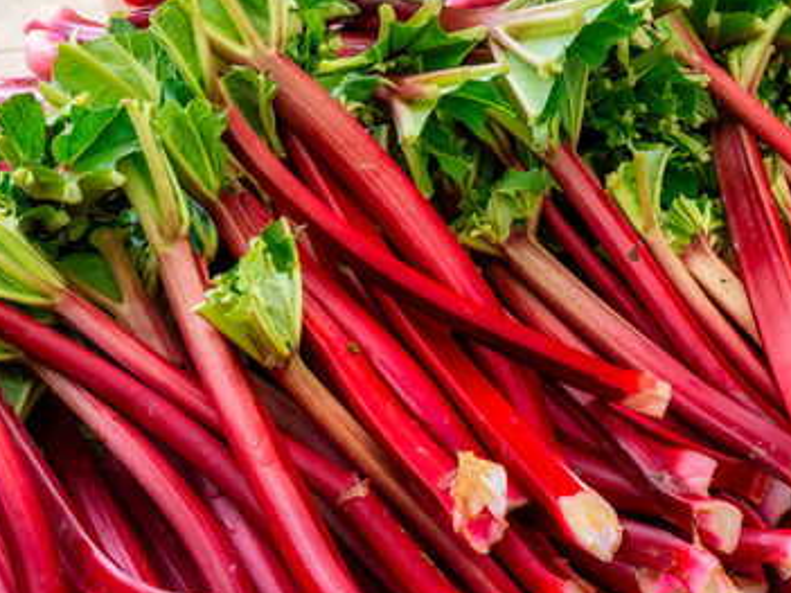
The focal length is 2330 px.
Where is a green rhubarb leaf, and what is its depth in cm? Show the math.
Pixel: (260, 298)
Edges: (253, 357), (273, 222)
Apparent size = √((273 − 253)² + (357 − 222)²) = 136 px
Physical size ≈ 8.2 cm
Distance from the camera = focal length × physical size ÷ apparent size = 2330 × 8.2 ÷ 136 = 140.5 cm
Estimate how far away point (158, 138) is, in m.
1.439
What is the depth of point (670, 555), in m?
1.404
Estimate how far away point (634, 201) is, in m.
1.612
